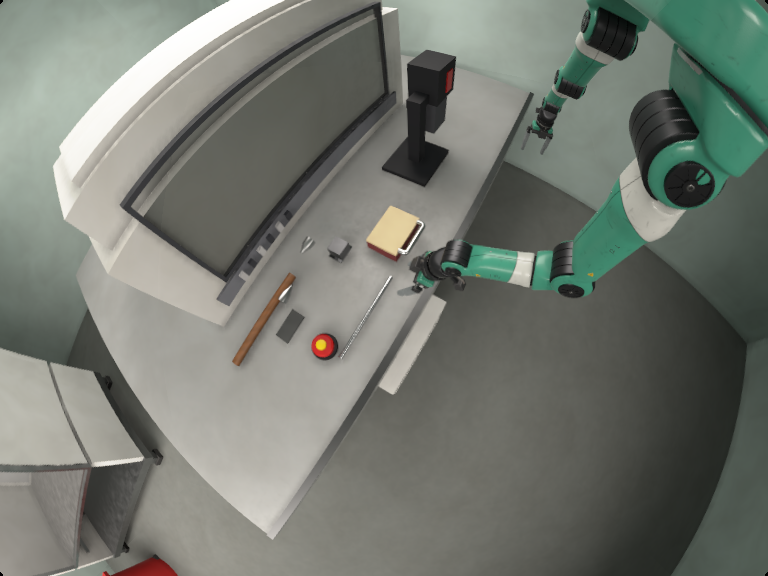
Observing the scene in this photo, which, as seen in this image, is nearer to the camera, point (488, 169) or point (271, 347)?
point (271, 347)

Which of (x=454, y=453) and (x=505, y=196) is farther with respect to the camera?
(x=505, y=196)

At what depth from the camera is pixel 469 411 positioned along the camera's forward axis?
1569 mm

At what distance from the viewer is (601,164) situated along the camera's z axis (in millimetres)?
1562

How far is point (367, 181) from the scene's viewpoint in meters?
1.238

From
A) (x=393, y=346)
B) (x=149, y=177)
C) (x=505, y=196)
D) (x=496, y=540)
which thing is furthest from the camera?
(x=505, y=196)

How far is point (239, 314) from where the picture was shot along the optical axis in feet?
3.530

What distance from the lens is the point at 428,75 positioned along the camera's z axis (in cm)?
84.4

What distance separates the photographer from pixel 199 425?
3.049ft

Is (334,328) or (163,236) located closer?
(163,236)

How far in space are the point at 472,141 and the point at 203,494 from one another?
2.907 metres

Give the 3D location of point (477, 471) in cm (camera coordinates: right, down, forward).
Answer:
(56.7, 111.3, 143.6)

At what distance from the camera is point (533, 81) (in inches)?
54.04

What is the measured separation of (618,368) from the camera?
5.013 feet

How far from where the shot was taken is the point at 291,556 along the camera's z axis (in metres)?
1.284

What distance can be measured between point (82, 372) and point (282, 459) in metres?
2.364

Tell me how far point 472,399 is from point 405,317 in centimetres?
92.6

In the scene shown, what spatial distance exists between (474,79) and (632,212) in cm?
184.7

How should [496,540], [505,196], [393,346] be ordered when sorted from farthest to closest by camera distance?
[505,196]
[496,540]
[393,346]

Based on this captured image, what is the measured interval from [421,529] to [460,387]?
3.181ft

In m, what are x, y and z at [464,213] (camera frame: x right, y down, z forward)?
(0.337, -0.312, 1.144)

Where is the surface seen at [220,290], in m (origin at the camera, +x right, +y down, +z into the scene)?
(-0.612, 0.009, 0.957)

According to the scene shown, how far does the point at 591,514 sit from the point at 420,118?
103.32 inches
